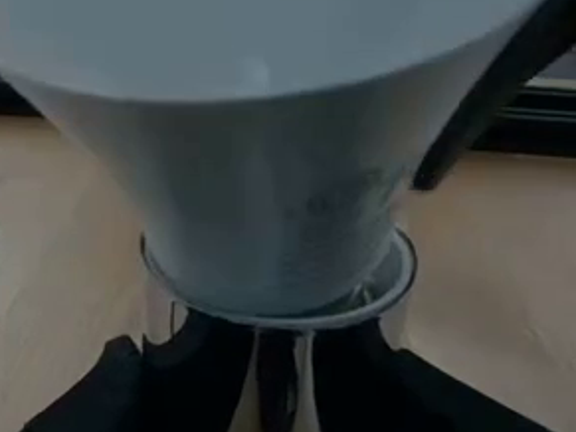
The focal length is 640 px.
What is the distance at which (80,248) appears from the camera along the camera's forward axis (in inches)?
9.28

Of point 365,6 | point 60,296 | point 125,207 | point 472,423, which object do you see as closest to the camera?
point 365,6

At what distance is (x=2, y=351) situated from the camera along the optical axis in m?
0.180

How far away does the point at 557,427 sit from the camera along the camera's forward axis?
0.609 feet

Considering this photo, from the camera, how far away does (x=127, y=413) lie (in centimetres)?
7.9

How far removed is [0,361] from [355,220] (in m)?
0.143

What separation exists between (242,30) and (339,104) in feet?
0.036

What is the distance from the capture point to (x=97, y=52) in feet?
0.184

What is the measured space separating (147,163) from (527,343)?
186mm

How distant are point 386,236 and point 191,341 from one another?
0.093 feet

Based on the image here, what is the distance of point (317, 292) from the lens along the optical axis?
79mm

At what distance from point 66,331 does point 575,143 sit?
0.996 ft

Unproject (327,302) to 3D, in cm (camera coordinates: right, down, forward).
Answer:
(0.5, 1.1, 8.1)

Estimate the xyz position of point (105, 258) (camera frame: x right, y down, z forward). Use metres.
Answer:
(-0.068, 0.016, 0.231)

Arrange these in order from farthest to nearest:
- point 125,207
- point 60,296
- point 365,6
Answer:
point 125,207
point 60,296
point 365,6

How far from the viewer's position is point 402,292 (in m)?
0.086

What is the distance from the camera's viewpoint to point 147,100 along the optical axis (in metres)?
0.058

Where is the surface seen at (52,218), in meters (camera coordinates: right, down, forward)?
(-0.096, 0.001, 0.252)

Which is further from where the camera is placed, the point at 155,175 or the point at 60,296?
the point at 60,296

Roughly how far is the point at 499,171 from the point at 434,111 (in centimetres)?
29.8

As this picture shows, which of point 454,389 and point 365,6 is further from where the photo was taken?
point 454,389

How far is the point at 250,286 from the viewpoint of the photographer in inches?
3.03

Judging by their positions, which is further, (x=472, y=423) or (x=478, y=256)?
(x=478, y=256)
